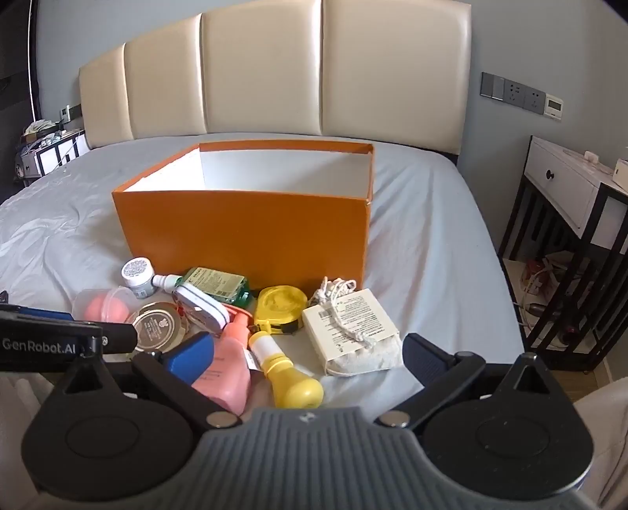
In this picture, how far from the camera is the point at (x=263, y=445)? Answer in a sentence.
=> The z-distance from the camera to the point at (x=263, y=445) is 1.9 inches.
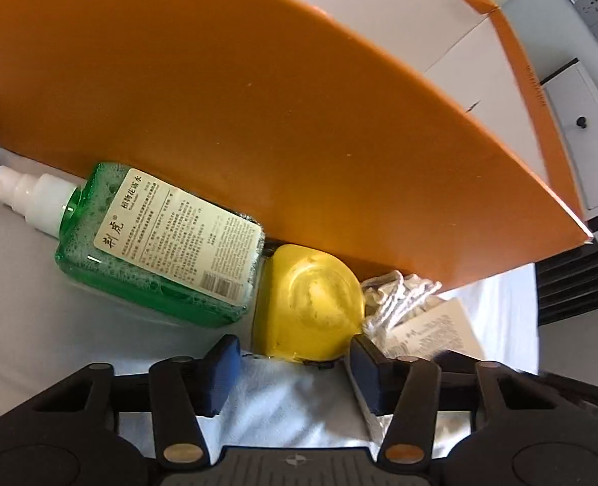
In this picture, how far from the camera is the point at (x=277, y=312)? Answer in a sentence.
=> The z-distance from the camera to the point at (x=277, y=312) is 6.1 inches.
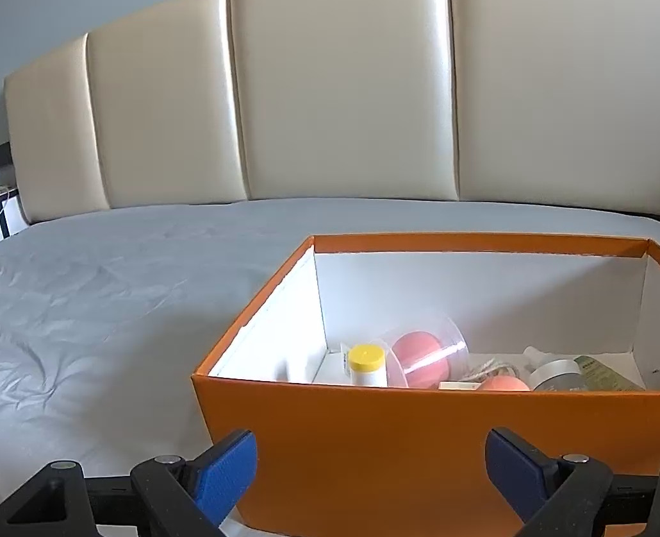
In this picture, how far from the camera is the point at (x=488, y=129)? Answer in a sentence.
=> The z-distance from the camera to the point at (x=488, y=129) is 33.6 inches.
